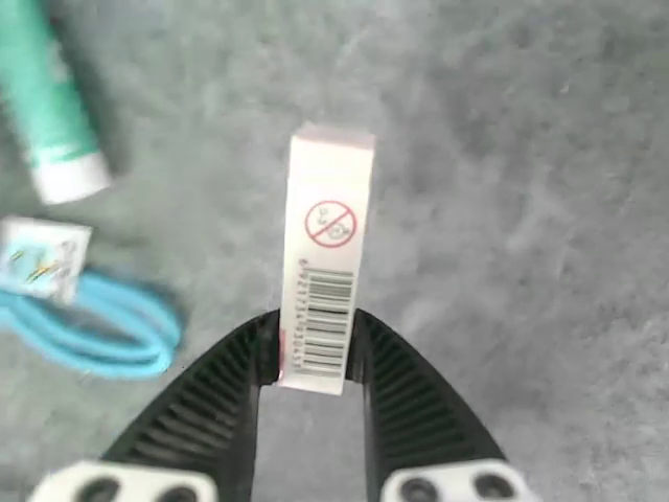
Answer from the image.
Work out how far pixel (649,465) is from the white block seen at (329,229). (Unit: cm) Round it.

About 22 centimetres.

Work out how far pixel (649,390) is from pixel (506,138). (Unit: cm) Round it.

About 13 centimetres.

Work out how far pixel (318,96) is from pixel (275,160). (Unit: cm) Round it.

About 3 centimetres.

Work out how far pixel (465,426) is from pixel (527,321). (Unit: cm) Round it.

About 11 centimetres.

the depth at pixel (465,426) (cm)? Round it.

That's 9 centimetres.

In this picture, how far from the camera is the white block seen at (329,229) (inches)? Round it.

Looks like 4 inches.

